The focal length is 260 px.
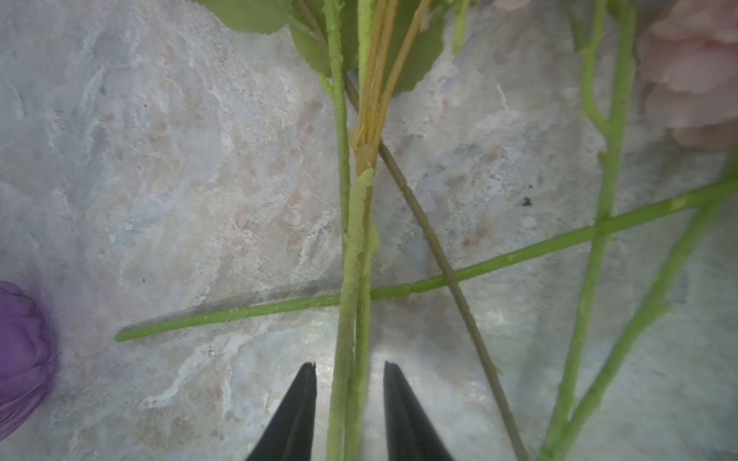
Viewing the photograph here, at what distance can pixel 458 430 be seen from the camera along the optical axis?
12.1cm

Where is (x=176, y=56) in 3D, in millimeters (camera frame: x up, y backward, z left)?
(96, -152, 101)

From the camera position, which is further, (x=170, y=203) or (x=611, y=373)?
(x=170, y=203)

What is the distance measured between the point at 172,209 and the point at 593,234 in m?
0.213

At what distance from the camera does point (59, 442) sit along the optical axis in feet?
0.609

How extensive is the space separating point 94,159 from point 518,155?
9.73 inches

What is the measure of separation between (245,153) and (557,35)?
0.502 feet

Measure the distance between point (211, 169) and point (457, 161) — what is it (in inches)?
5.20

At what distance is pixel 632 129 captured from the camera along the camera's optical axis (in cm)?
10.2

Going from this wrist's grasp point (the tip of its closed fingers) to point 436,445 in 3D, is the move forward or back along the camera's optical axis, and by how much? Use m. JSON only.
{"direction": "back", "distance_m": 0.036}

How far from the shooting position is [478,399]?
0.119 metres

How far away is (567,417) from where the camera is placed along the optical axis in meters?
0.110

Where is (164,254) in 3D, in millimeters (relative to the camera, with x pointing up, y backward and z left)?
(-14, -158, 113)

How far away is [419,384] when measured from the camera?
125mm

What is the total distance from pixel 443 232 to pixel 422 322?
0.041m

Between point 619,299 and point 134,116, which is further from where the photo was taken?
point 134,116

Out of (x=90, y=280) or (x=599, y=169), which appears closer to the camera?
(x=599, y=169)

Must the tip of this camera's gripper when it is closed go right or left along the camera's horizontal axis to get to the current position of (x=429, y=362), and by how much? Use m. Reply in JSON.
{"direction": "right", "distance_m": 0.040}

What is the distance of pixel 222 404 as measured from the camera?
151mm

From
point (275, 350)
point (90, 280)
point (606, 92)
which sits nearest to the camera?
point (606, 92)

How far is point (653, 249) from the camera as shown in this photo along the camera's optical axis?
0.102 metres

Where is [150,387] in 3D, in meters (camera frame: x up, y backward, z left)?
(-0.094, -0.164, 0.126)

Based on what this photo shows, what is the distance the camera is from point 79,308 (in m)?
0.176

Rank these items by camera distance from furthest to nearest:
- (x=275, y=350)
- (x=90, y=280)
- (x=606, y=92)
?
(x=90, y=280) → (x=275, y=350) → (x=606, y=92)

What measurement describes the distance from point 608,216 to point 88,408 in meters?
0.318

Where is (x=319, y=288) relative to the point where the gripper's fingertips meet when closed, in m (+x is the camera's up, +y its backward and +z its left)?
(0.022, -0.041, 0.015)

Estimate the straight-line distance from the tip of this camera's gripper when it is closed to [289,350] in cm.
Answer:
5.6
